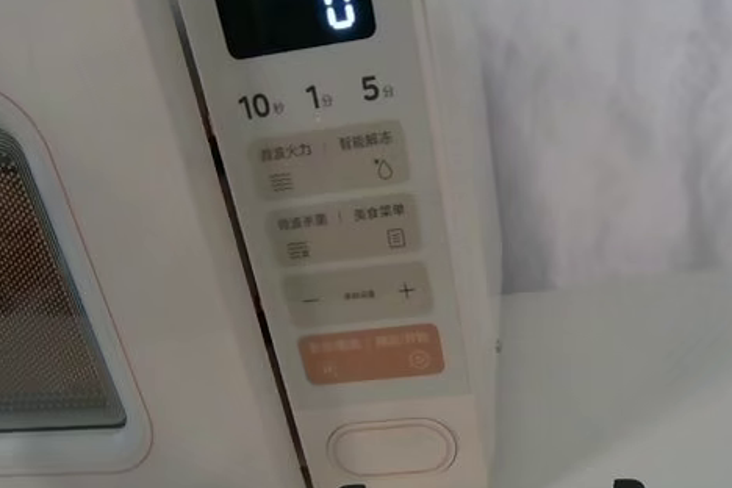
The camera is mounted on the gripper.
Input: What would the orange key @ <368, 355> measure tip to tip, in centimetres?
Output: 5.8 centimetres
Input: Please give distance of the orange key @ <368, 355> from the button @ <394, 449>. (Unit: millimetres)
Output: 46 millimetres
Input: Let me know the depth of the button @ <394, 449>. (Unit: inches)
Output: 10.5 inches
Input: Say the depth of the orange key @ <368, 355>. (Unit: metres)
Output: 0.250 metres
